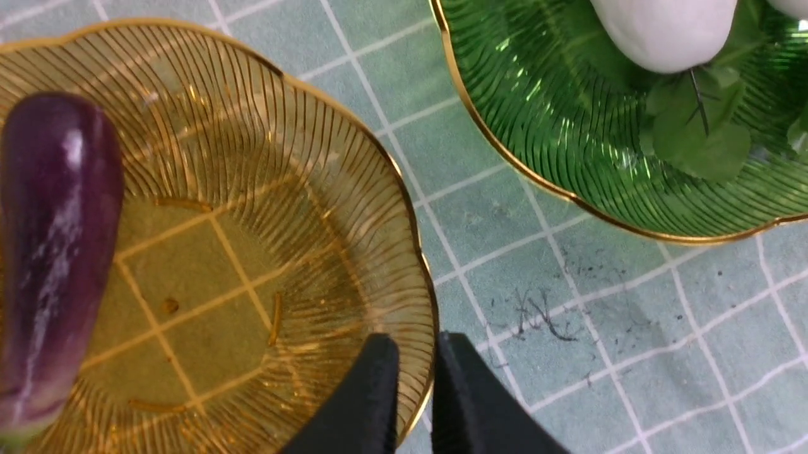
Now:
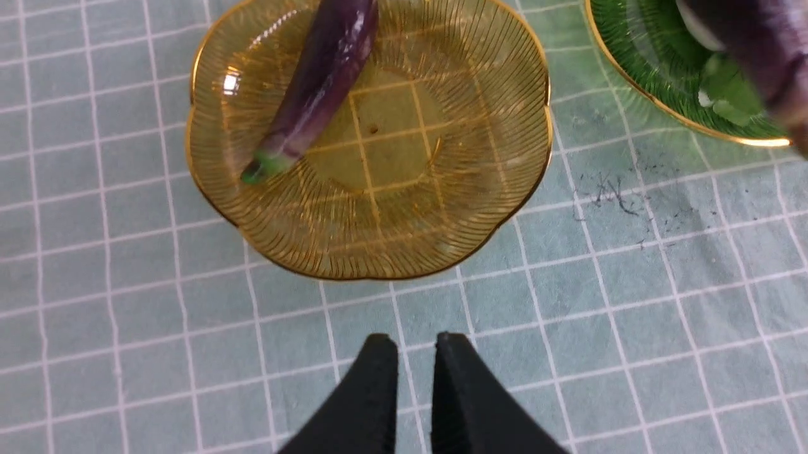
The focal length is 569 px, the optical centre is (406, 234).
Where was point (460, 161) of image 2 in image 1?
[315, 323]
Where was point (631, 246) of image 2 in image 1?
[575, 386]
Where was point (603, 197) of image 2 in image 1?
[527, 325]
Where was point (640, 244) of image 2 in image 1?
[586, 380]
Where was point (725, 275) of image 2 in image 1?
[702, 398]
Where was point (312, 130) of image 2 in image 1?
[60, 368]
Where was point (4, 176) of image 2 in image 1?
out of view
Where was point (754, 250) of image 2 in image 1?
[735, 351]
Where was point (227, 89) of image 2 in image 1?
out of view
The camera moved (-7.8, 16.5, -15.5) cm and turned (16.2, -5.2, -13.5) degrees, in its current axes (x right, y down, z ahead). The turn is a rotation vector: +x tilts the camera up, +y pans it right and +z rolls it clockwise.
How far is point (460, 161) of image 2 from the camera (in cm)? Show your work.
Match in image 1: (315, 323)
Lens distortion: small
Corrected for the turn = (315, 323) rotated by (-16.2, 5.2, 13.5) degrees = (322, 476)
Disparity in y = 476 - 161 = 315 px
Pixels from centre = 476 - 234 = 242 px
Depth = (focal length * move down - pixels from centre * move ahead) / disparity = (569 * 16.5 - 242 * (-15.5)) / 315 = (9388.5 - (-3751)) / 315 = 13139.5 / 315 = 41.7 cm
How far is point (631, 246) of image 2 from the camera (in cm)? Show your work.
Match in image 1: (575, 386)
Lens distortion: small
Corrected for the turn = (575, 386) rotated by (-16.2, 5.2, 13.5) degrees = (593, 636)
Disparity in y = 636 - 246 = 390 px
Pixels from centre = 636 - 234 = 402 px
Depth = (focal length * move down - pixels from centre * move ahead) / disparity = (569 * 16.5 - 402 * (-15.5)) / 390 = (9388.5 - (-6231)) / 390 = 15619.5 / 390 = 40.0 cm
